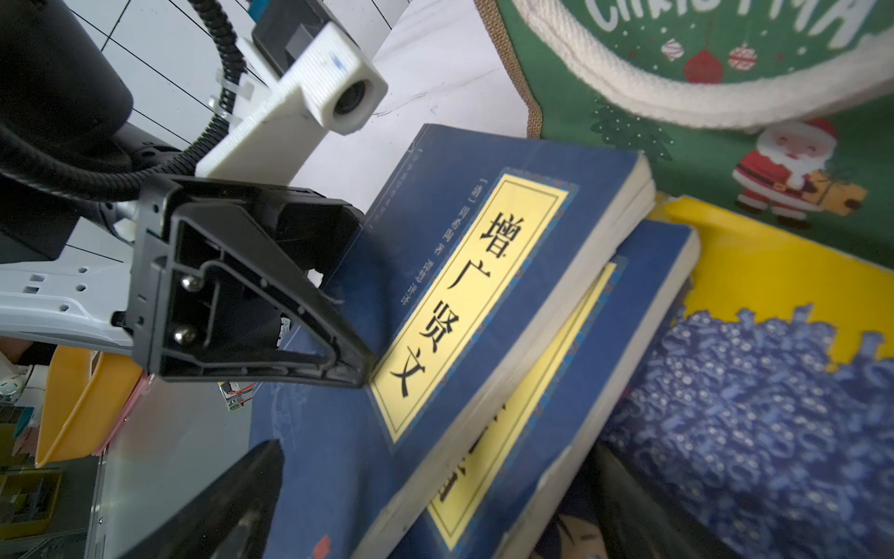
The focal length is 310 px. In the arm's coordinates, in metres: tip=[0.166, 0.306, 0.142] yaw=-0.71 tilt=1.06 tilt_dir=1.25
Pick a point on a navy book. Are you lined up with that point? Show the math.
Navy book: pixel (498, 224)
Where the gripper would land if lowered straight down: (436, 457)
Error right in the image ≈ 0.027 m
Error up in the image ≈ 0.070 m
Image right, in the arm's axes = (cos(yaw), sin(yaw)) = (cos(-0.71), sin(-0.71)) = (0.758, -0.652)
Image up, in the arm's axes = (-sin(yaw), cos(yaw)) = (0.652, 0.758)
Move = error right · image right + error up · image up = 0.027 · (0.758, -0.652) + 0.070 · (0.652, 0.758) = (0.066, 0.035) m
Target = tip + move = (0.166, 0.306) + (0.066, 0.035) = (0.232, 0.341) m
Distance to move = √(0.066² + 0.035²) = 0.075 m
Lined up (within 0.02 m)? 0.075 ≥ 0.02, so no
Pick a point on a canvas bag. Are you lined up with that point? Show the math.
Canvas bag: pixel (746, 90)
Where the gripper would land if lowered straight down: (436, 457)
Error right in the image ≈ 0.102 m
Error up in the image ≈ 0.088 m
Image right, in the arm's axes = (cos(yaw), sin(yaw)) = (cos(-0.71), sin(-0.71)) = (0.758, -0.652)
Image up, in the arm's axes = (-sin(yaw), cos(yaw)) = (0.652, 0.758)
Move = error right · image right + error up · image up = 0.102 · (0.758, -0.652) + 0.088 · (0.652, 0.758) = (0.135, 0.000) m
Target = tip + move = (0.166, 0.306) + (0.135, 0.000) = (0.301, 0.306) m
Distance to move = √(0.135² + 0.000²) = 0.135 m
Lined up (within 0.02 m)? 0.135 ≥ 0.02, so no
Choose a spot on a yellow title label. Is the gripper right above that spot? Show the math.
Yellow title label: pixel (523, 204)
Where the gripper would land if lowered straight down: (436, 457)
Error right in the image ≈ 0.037 m
Error up in the image ≈ 0.072 m
Image right, in the arm's axes = (cos(yaw), sin(yaw)) = (cos(-0.71), sin(-0.71)) = (0.758, -0.652)
Image up, in the arm's axes = (-sin(yaw), cos(yaw)) = (0.652, 0.758)
Move = error right · image right + error up · image up = 0.037 · (0.758, -0.652) + 0.072 · (0.652, 0.758) = (0.075, 0.030) m
Target = tip + move = (0.166, 0.306) + (0.075, 0.030) = (0.241, 0.336) m
Distance to move = √(0.075² + 0.030²) = 0.081 m
Lined up (within 0.02 m)? 0.081 ≥ 0.02, so no
